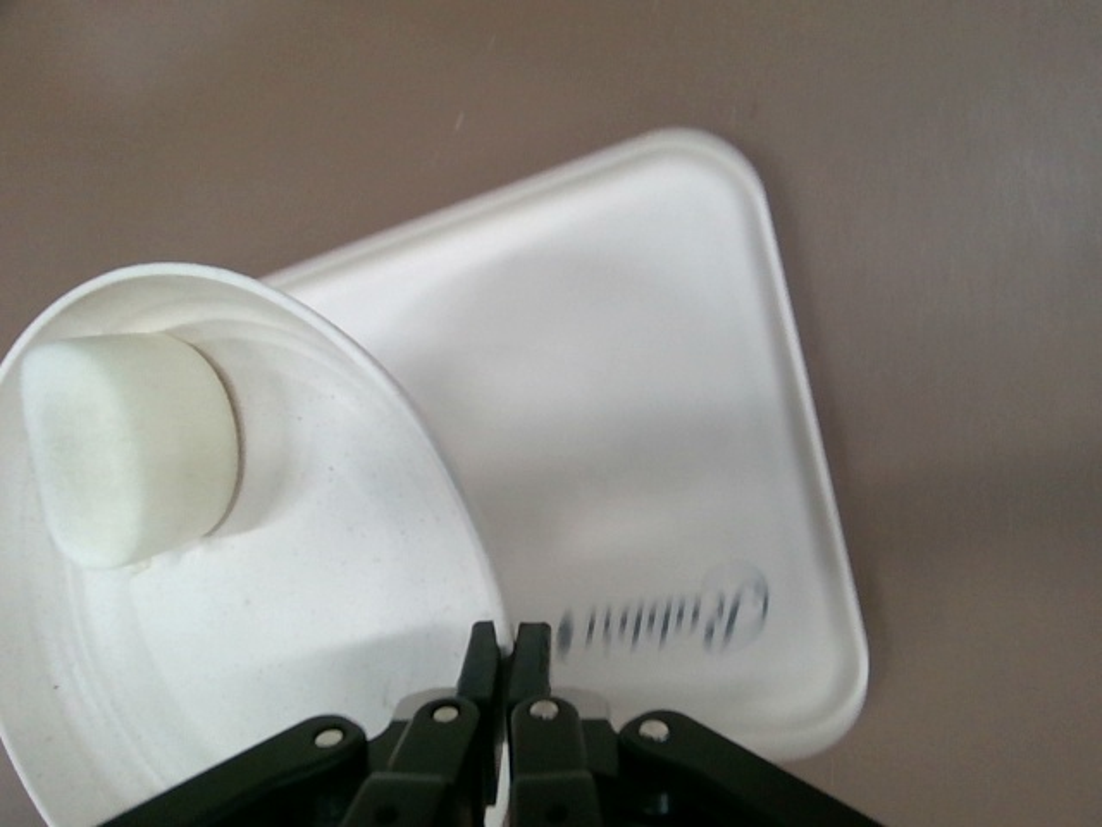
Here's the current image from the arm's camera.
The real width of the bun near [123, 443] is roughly 5.2 centimetres.
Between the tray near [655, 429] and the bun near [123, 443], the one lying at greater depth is the tray.
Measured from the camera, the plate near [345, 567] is 16.9 centimetres away.
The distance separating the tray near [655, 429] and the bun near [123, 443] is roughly 16.6 centimetres.
